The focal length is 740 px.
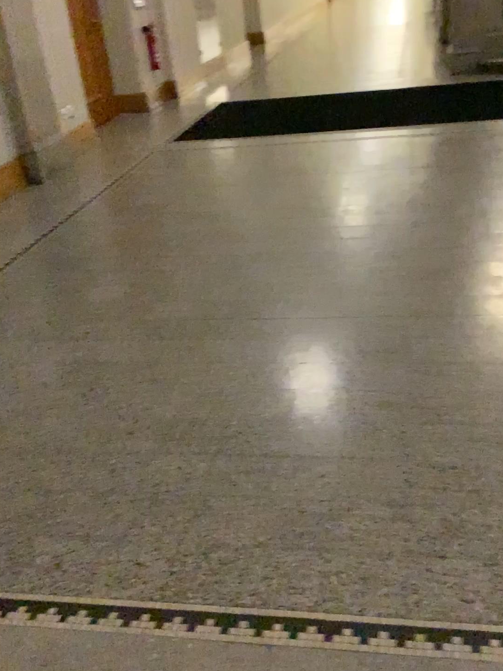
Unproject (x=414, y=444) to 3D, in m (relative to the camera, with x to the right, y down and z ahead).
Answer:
(0.51, 0.34, 2.28)

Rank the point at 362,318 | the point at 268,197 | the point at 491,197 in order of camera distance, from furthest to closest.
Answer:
1. the point at 268,197
2. the point at 491,197
3. the point at 362,318

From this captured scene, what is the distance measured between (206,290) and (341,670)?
2215 millimetres

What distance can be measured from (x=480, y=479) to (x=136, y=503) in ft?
3.29

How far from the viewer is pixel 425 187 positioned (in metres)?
4.69

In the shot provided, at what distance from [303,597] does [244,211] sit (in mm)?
3193

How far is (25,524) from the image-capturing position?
2.14 metres

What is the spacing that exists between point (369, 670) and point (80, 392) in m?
1.59

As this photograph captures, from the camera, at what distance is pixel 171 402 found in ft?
8.75

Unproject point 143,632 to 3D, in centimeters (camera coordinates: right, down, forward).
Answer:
(-25, 70, 175)

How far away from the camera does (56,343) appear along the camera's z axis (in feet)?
10.5

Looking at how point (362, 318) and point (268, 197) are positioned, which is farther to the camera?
point (268, 197)

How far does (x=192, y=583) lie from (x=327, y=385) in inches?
39.4

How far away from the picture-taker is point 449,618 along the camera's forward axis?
5.51ft

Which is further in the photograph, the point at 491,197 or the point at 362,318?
the point at 491,197

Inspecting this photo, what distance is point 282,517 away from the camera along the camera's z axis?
2.05 m

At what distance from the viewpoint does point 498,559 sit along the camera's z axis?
182 centimetres

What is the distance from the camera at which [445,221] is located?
4.08 meters

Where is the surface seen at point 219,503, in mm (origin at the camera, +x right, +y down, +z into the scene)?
(-91, 485, 2137)

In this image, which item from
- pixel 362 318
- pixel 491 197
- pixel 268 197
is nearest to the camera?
pixel 362 318

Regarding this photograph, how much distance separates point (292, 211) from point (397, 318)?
1669 mm

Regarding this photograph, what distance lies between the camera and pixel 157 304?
11.4 feet
